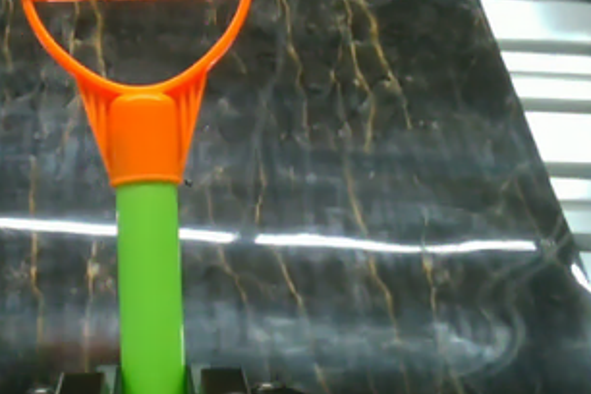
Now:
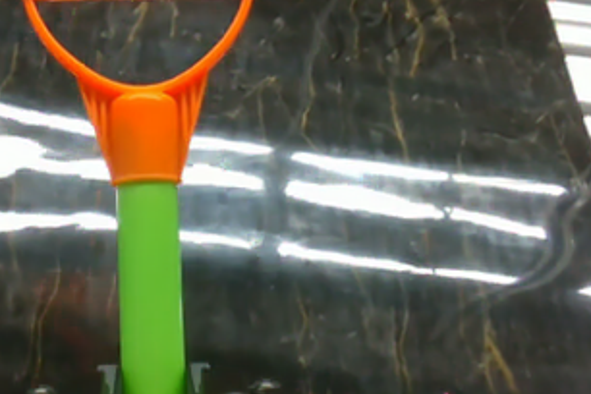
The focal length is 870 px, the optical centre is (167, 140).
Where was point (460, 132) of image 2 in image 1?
[422, 210]
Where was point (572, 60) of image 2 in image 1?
[532, 116]
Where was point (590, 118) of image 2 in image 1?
[556, 180]
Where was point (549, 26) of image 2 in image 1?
[505, 79]
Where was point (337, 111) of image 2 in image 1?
[291, 198]
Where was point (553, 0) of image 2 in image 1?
[507, 51]
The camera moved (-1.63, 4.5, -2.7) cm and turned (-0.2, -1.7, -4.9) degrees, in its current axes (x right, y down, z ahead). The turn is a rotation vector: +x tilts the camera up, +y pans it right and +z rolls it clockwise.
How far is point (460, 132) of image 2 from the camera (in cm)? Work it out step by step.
Match in image 1: (422, 210)
Lens distortion: small
Without the rotation = (422, 210) rotated by (0.2, 1.7, 4.9) degrees = (443, 230)
Parallax in y = 230 − 132 = 98 px
Pixels from centre = 230 − 140 = 90 px
Depth = (focal length × move down − pixels from centre × move ahead) / parallax = (870 × 4.5 − 90 × (-2.7)) / 98 = (3915 − (-243)) / 98 = 4158 / 98 = 42.4 cm
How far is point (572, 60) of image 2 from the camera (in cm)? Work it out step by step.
Match in image 1: (532, 116)
Lens distortion: small
Without the rotation = (532, 116) rotated by (0.2, 1.7, 4.9) degrees = (564, 145)
Parallax in y = 145 − 60 = 85 px
Pixels from centre = 145 − 140 = 5 px
Depth = (focal length × move down − pixels from centre × move ahead) / parallax = (870 × 4.5 − 5 × (-2.7)) / 85 = (3915 − (-13.5)) / 85 = 3928.5 / 85 = 46.2 cm
